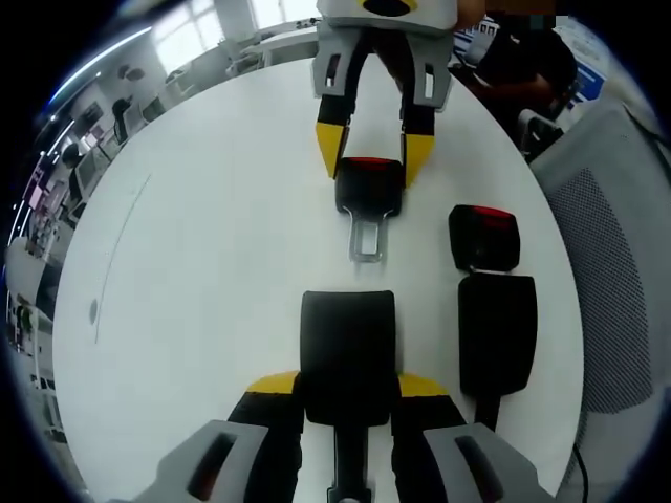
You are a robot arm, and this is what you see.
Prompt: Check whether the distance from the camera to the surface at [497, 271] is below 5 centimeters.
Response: No

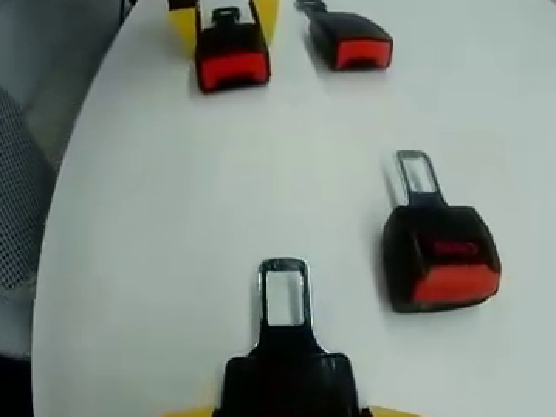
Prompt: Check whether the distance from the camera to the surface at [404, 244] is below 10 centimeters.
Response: No

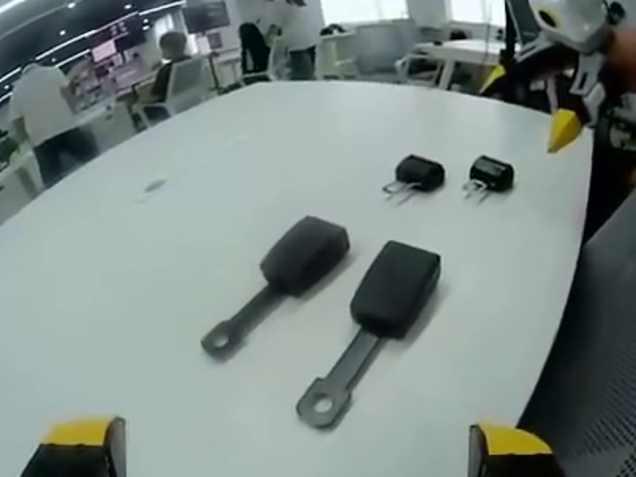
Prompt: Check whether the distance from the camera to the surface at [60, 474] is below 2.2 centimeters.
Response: No

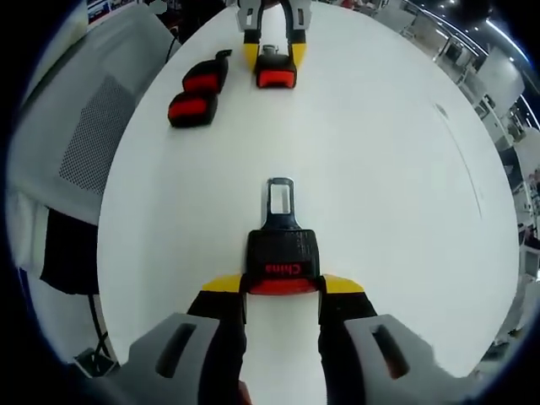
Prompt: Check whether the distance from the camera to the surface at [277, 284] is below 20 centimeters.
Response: Yes

